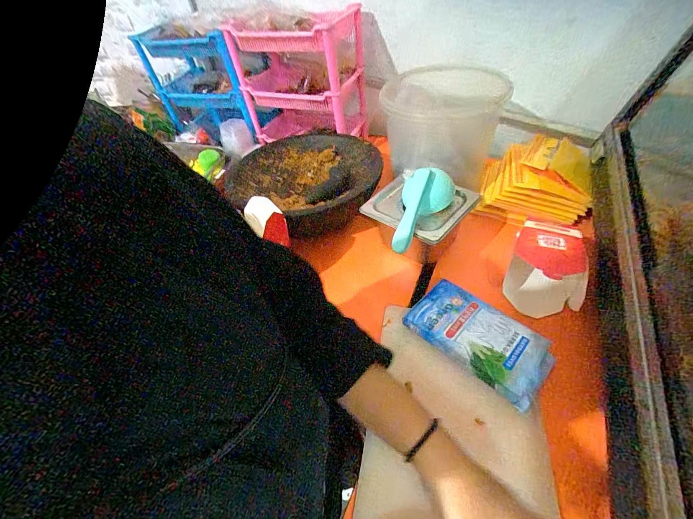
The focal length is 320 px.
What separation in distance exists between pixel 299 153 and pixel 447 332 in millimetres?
599

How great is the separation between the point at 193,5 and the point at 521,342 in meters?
1.249

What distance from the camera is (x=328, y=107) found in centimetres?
81.0

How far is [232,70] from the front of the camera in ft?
2.776

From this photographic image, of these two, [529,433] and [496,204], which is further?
[496,204]

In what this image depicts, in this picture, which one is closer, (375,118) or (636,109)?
(636,109)

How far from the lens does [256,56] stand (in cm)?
101.5

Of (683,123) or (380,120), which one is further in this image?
(380,120)

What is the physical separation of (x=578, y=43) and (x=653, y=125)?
0.238 m

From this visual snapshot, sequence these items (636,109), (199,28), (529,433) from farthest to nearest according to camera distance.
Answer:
(199,28)
(636,109)
(529,433)

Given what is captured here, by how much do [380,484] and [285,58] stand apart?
109.3 centimetres

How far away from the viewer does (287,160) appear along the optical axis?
2.728 feet

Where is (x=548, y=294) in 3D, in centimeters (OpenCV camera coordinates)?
(36.1, 6.3, 56.2)

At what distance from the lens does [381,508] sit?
0.382 meters

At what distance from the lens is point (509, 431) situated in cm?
43.1

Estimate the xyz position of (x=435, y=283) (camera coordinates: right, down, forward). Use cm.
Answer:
(15.9, 4.2, 56.2)

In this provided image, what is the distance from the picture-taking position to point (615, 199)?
60.5 cm

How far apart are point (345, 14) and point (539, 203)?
2.228ft

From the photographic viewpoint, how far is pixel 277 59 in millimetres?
981

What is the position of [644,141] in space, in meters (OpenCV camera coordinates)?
(0.673, -0.266, 0.711)

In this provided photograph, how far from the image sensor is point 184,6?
3.128 feet

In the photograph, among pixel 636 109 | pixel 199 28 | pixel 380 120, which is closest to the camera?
pixel 636 109

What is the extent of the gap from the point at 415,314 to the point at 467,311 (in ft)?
0.268
